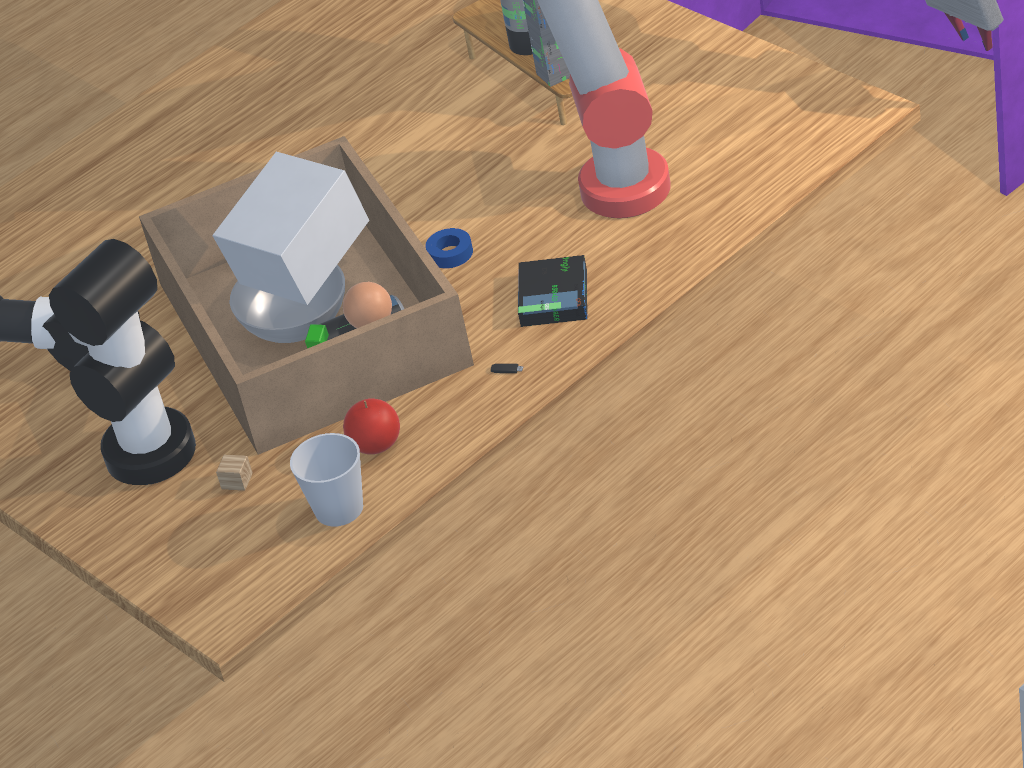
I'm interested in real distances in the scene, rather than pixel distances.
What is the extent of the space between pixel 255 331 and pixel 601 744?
0.797 m

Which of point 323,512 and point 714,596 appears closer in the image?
point 323,512

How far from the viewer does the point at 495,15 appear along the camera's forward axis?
3947mm

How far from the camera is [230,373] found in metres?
3.358

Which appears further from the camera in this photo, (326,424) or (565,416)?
(565,416)

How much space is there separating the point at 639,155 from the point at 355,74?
57.3 cm

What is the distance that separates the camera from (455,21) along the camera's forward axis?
3955 millimetres

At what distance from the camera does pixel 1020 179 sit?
4.585 m

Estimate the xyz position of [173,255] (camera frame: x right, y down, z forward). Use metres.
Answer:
(-0.458, -0.174, 3.674)

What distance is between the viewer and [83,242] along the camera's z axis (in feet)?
12.494

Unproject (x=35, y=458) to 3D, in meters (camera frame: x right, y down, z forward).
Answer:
(-0.610, 0.095, 3.482)

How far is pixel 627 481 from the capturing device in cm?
421.4

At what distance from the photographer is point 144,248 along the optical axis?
3776mm

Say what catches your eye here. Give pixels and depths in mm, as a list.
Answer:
- box (291, 227): 3442 mm

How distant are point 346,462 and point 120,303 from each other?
0.336 m

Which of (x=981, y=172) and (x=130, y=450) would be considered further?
(x=981, y=172)

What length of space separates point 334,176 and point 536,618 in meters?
0.865

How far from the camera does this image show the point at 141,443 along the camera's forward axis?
3391 mm
